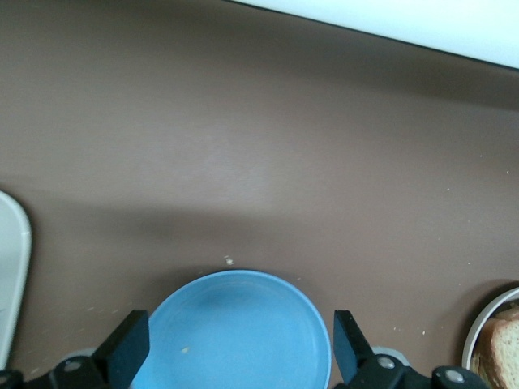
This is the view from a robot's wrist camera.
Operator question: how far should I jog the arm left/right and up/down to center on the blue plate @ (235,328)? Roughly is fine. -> Aiming the tool tip at the blue plate @ (235,328) without moving forward requires 1 inch to the left and 4 inches down.
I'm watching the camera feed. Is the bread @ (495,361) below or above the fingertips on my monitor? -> The bread @ (495,361) appears below the fingertips in the image.
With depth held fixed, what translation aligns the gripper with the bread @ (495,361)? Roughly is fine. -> The end effector points straight at the bread @ (495,361) after shifting 11 inches to the right and 5 inches down.
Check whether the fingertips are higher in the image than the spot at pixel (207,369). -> Yes.
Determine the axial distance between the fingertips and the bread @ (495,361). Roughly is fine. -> The remaining forward travel before the fingers are even with the bread @ (495,361) is 7 inches.
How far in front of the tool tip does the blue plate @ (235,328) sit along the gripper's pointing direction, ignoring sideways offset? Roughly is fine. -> The blue plate @ (235,328) lies ahead of the gripper tips, along the gripper axis, by 6 inches.
